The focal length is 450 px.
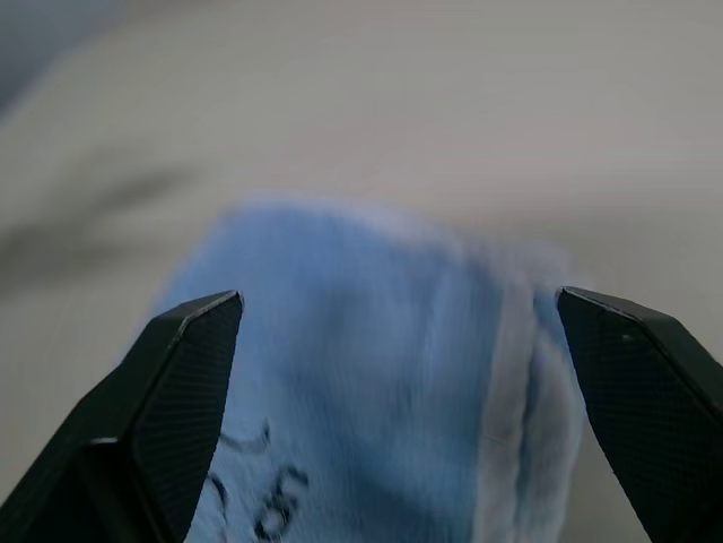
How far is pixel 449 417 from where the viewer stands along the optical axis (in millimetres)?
123

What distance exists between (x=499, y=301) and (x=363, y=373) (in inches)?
1.90

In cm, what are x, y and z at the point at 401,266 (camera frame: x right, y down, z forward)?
(1.6, -0.2, 16.2)

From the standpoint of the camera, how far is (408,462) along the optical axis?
12.1 cm

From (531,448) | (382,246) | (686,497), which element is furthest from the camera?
(382,246)

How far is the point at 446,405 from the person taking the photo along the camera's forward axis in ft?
0.410

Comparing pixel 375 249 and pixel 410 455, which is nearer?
pixel 410 455

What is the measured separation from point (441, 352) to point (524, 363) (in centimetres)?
2.4

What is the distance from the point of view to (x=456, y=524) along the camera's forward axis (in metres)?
0.110

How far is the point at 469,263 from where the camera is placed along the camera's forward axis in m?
0.151

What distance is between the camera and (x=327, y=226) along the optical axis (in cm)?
19.0

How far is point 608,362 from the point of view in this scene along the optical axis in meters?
0.081

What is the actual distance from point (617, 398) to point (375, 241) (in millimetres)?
110

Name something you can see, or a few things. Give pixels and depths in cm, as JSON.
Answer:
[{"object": "towel", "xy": [373, 373], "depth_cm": 14.0}]

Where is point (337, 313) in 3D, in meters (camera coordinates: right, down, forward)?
(-0.008, 0.015, 0.161)

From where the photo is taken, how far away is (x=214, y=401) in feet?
0.266

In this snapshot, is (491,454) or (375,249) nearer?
(491,454)

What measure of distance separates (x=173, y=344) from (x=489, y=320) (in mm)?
95
